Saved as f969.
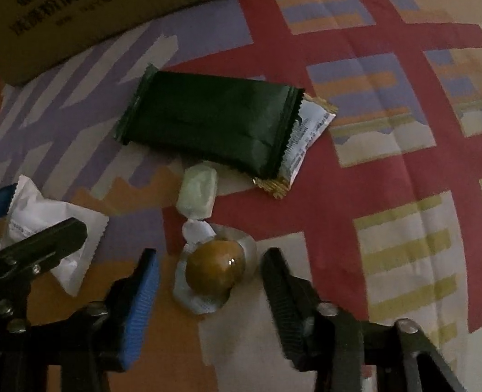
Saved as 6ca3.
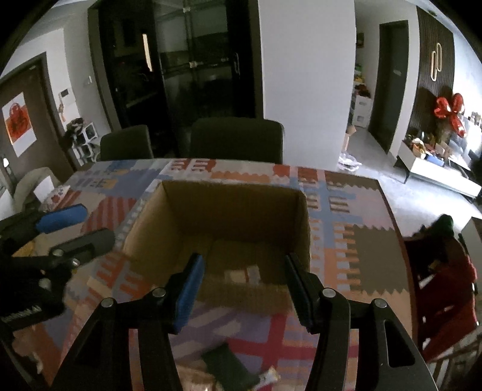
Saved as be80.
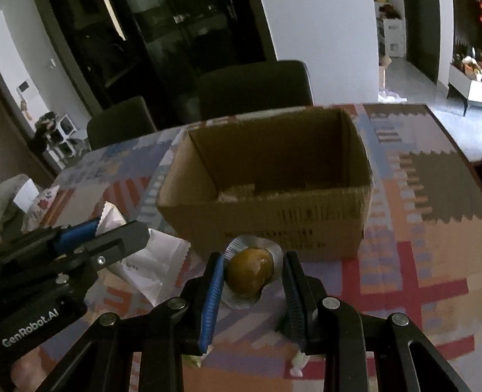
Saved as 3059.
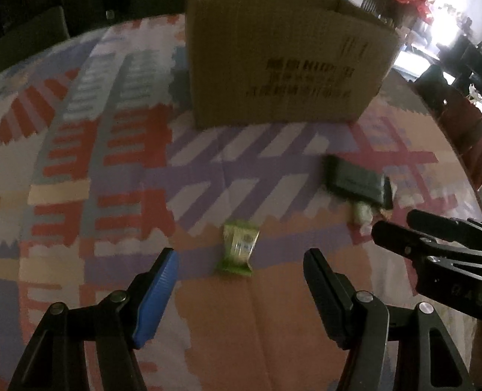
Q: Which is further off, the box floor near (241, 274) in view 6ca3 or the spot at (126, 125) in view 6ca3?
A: spot at (126, 125) in view 6ca3
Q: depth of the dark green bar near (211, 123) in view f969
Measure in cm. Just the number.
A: 13.0
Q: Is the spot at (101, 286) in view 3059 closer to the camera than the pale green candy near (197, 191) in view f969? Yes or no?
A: no
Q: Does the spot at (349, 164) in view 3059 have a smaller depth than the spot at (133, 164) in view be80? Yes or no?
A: yes
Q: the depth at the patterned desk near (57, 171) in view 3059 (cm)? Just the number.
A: 20.5
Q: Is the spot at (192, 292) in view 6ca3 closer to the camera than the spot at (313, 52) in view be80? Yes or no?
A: yes
